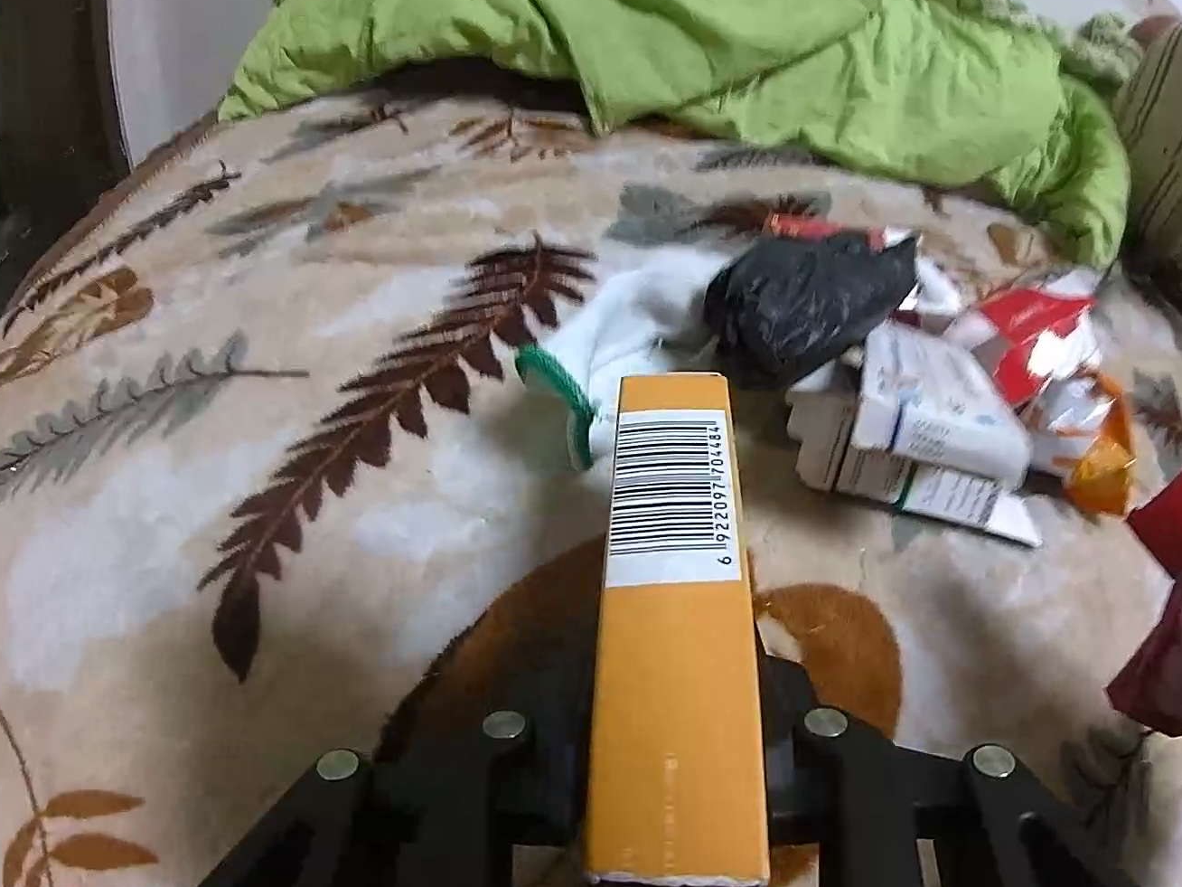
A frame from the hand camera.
- 2 in wide hole, the long orange box pass or not
(yes/no)
- Yes.
- Of the long orange box and the white glove, which lies nearer to the camera? Reply in plain English.
- The long orange box is nearer the lens.
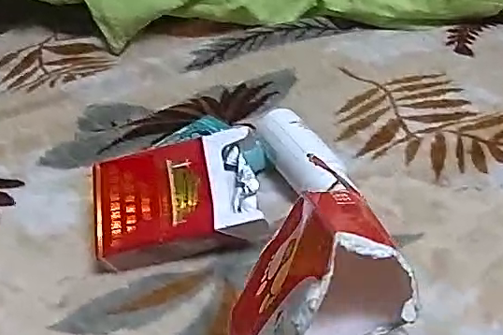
- 4.5 in wide hole, the red cigarette pack pass or not
(yes/no)
- Yes.
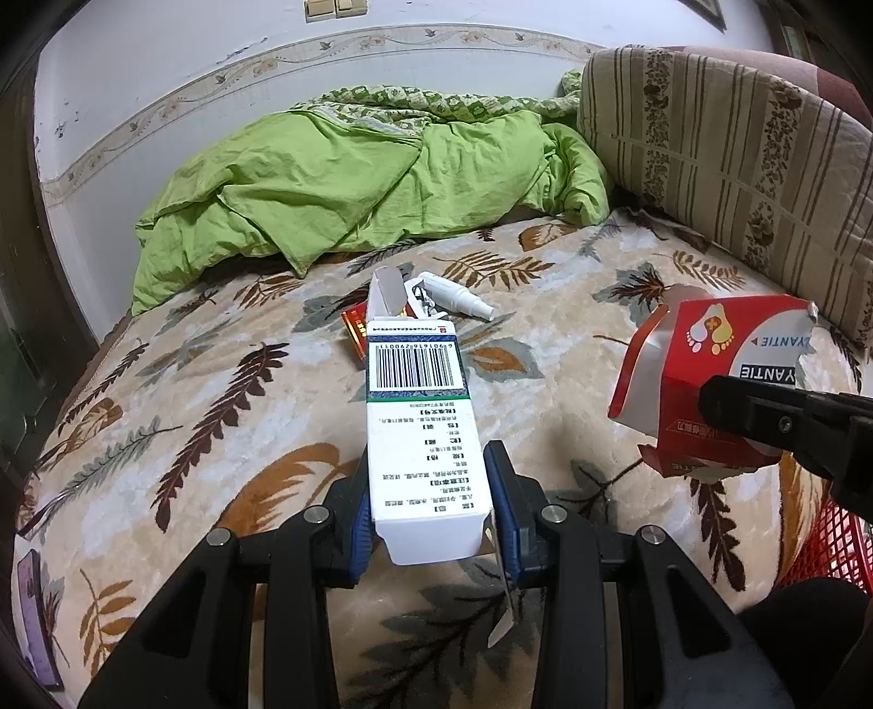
- 3 in wide hole, the white-and-blue carton pass or not
(yes/no)
- Yes.
